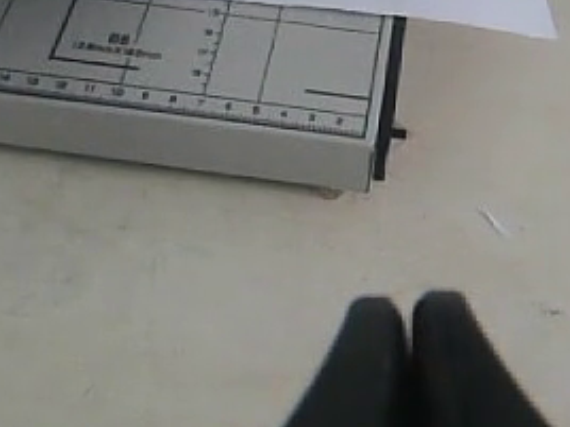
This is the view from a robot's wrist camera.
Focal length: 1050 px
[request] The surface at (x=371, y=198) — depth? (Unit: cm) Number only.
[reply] 40.3
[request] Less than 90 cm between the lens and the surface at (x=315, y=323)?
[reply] Yes.
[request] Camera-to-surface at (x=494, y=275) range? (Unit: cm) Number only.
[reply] 38.5
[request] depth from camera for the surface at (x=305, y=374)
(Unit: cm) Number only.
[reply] 36.7
